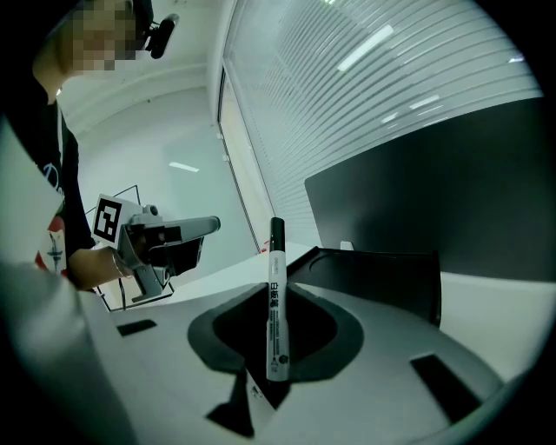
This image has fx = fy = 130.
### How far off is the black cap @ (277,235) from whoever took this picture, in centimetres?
12.9

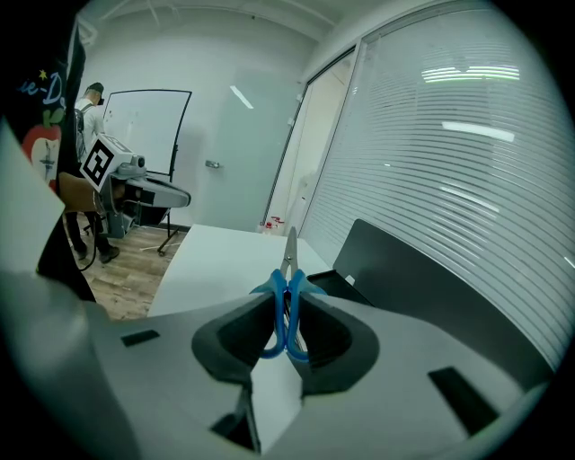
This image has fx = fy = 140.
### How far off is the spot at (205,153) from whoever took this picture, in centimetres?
135.8

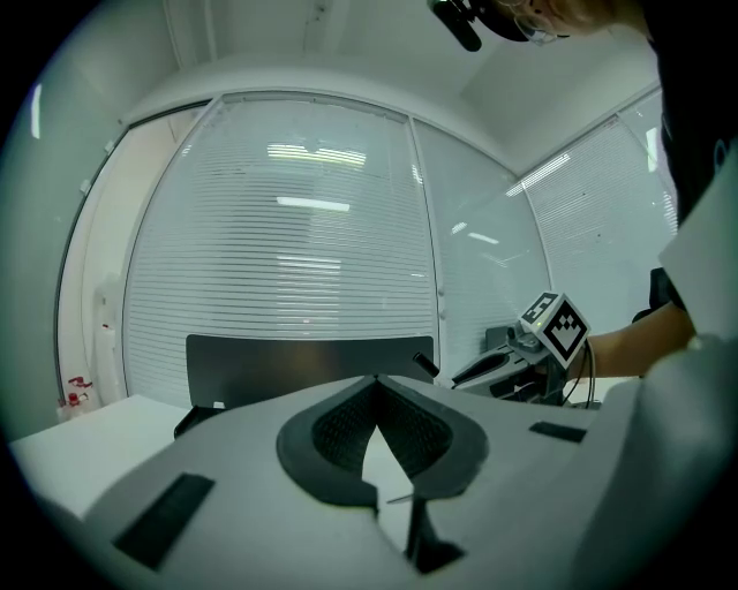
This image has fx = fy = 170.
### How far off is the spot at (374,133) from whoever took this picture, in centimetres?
75.8

